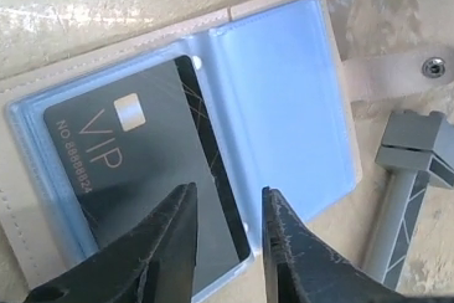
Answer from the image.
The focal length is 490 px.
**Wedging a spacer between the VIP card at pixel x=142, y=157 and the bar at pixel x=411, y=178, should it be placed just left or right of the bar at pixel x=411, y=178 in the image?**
left

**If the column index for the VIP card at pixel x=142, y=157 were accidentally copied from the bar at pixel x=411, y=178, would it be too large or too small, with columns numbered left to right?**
too large

